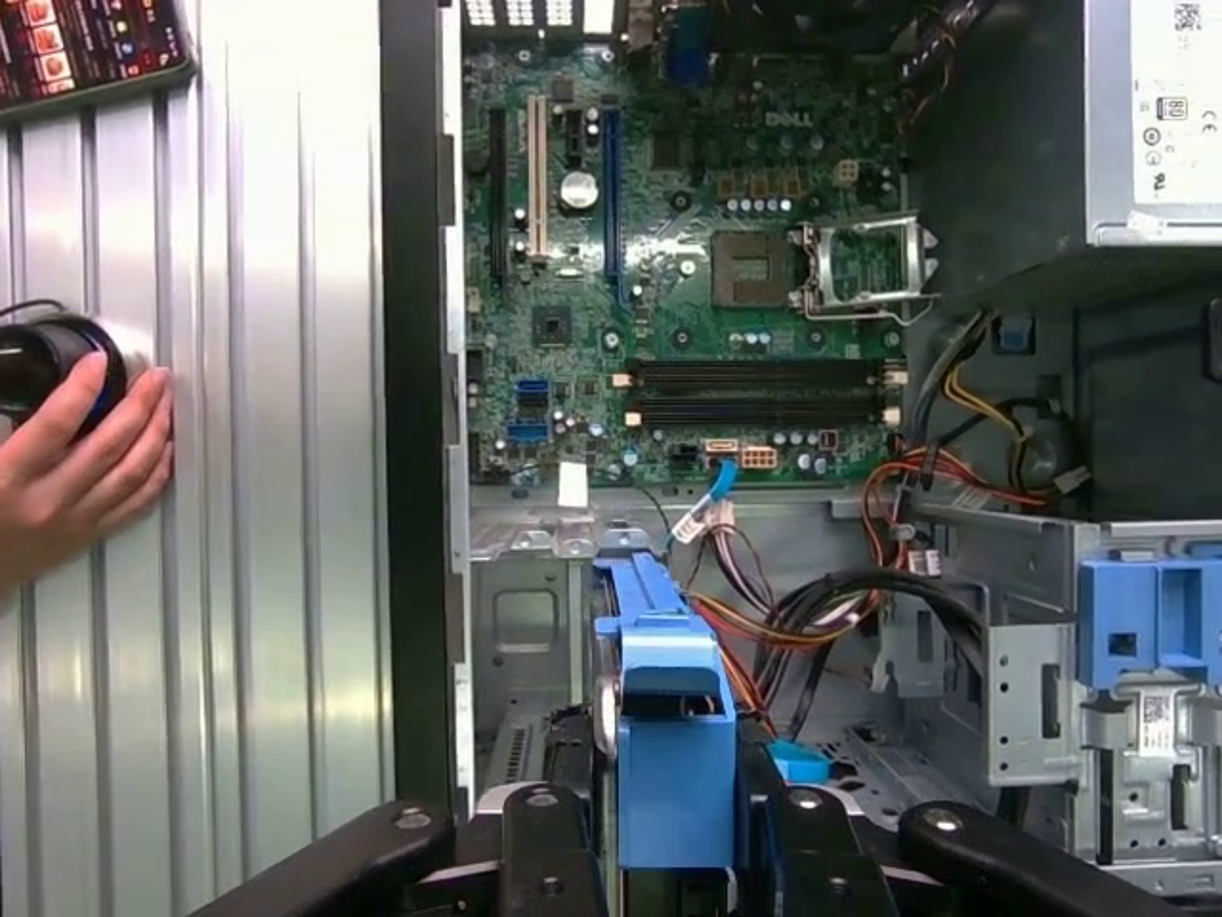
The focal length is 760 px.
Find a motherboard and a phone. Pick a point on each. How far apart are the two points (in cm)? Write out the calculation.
Motherboard: pixel (646, 344), depth: about 41.4 cm
Phone: pixel (69, 52), depth: about 40.4 cm
Difference in the image plane: about 34.9 cm
Depth difference = 41.4 - 40.4 = 1.0 cm
Total distance = sqrt(difference in the image plane^2 + depth difference^2) = sqrt(34.9^2 + 1.0^2) = 34.9 cm
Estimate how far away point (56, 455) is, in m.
0.370
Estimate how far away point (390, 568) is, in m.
0.256
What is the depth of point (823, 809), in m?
0.107
